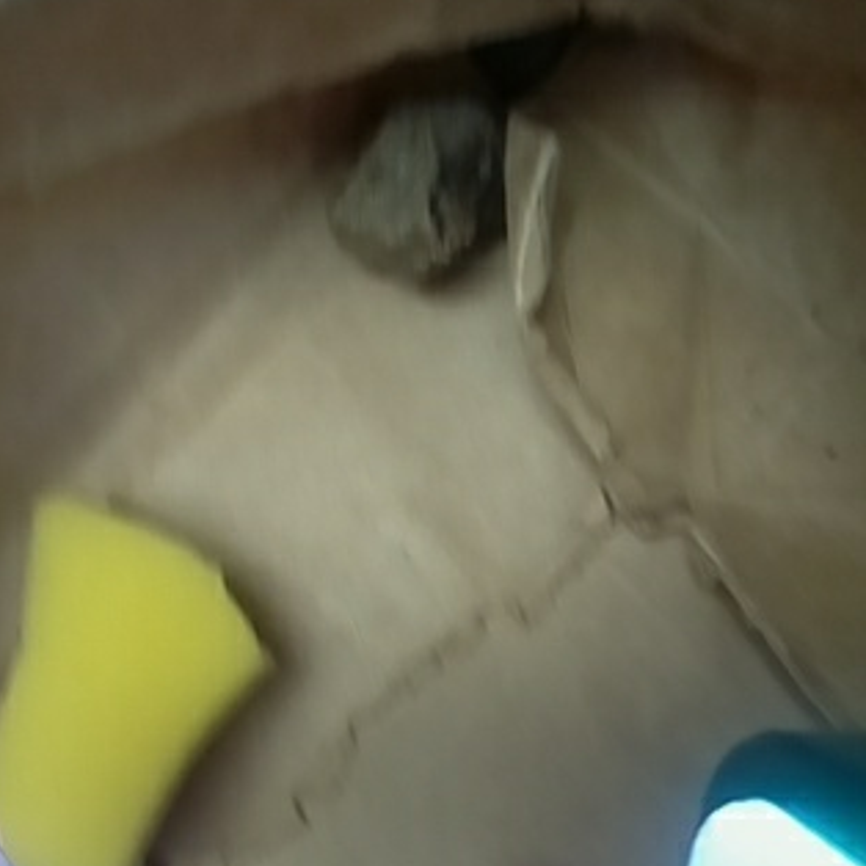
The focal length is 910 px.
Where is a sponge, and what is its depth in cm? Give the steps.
Location: (139, 652)
Opposite edges: (5, 690), (207, 734)
Span in the image = √((207 − 5)² + (734 − 690)²) = 207 px
True span ≈ 3.1 cm
Depth = focal length × true span ÷ span in the image = 910 × 3.1 ÷ 207 = 13.6 cm
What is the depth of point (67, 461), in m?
0.17
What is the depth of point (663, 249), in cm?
16.5
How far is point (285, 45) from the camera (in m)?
0.12
